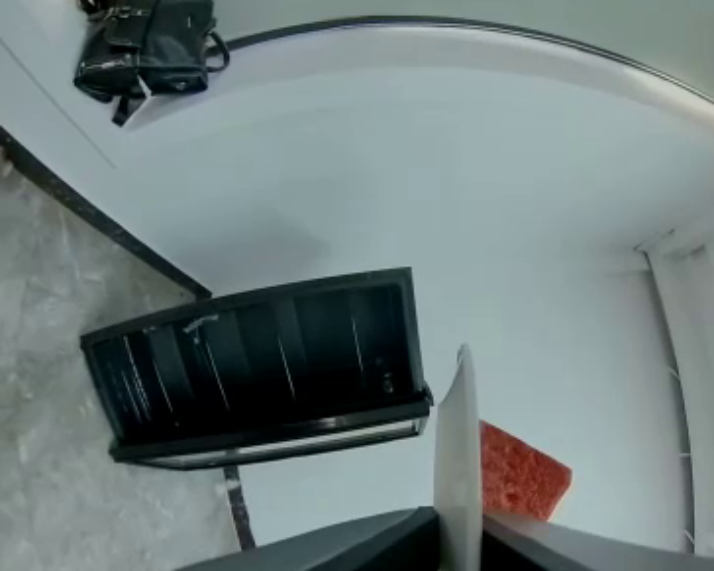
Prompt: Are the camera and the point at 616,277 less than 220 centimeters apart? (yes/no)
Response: Yes

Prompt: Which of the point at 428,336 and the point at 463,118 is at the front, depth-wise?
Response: The point at 463,118

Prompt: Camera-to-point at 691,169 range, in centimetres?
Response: Roughly 74.6 centimeters

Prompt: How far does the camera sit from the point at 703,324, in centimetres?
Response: Roughly 99.0 centimeters

